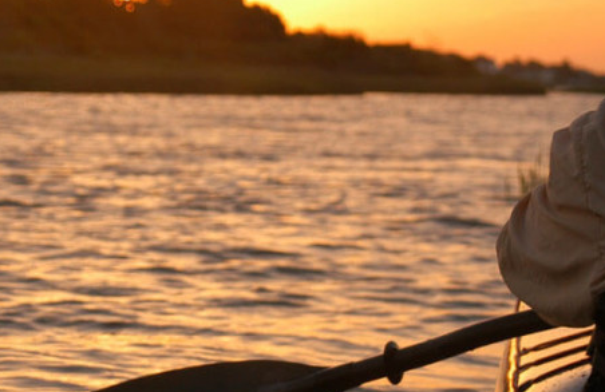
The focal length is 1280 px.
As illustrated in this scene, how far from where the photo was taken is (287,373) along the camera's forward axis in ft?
14.6

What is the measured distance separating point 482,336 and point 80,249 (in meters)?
6.57

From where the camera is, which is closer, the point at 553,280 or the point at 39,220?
the point at 553,280

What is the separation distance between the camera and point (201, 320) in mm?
7200

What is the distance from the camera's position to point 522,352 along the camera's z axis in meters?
3.96

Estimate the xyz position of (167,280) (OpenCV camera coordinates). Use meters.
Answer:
(-0.89, 0.56, 8.54)

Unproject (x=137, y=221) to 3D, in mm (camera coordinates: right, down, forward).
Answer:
(-1482, 229, 11594)

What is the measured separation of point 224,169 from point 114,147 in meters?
3.51

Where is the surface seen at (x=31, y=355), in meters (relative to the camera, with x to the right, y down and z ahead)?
(-1.30, 0.77, 6.20)

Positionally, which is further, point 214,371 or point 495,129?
point 495,129

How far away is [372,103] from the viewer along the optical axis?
4752 centimetres

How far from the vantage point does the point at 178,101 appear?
42316 millimetres

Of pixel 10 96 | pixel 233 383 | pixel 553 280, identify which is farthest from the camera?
pixel 10 96

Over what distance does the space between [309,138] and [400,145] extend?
7.08 ft

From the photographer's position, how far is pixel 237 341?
261 inches

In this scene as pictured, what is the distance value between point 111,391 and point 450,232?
685cm

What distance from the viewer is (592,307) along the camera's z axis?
2039mm

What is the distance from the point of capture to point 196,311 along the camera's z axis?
750cm

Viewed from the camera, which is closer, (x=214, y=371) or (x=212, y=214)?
(x=214, y=371)

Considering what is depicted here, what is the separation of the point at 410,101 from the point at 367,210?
4170cm

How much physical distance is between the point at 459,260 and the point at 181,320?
10.4 feet

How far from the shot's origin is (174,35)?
76571mm

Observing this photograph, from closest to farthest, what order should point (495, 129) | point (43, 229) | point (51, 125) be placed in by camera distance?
point (43, 229)
point (51, 125)
point (495, 129)
